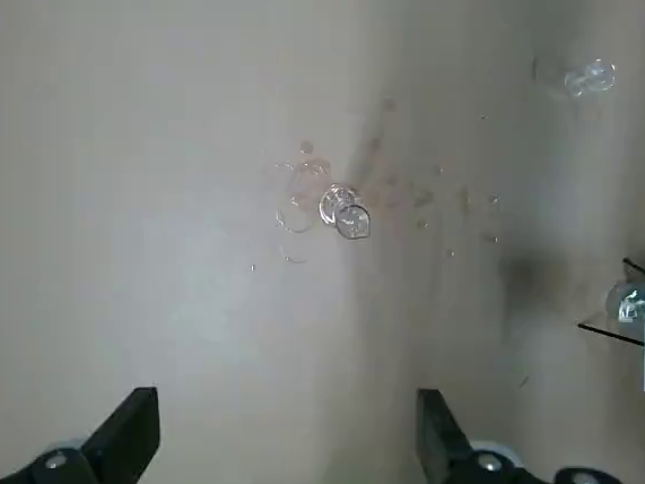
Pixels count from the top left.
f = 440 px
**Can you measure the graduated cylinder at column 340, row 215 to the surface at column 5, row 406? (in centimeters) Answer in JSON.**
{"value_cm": 58.4}

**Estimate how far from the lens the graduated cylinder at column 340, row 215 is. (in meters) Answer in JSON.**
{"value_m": 0.616}

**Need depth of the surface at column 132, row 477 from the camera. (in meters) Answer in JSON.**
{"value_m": 0.118}

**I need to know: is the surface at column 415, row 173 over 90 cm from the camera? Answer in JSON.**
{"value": false}

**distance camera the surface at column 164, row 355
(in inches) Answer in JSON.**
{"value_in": 25.2}

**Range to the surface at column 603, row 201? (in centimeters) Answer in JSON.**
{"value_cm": 63.0}

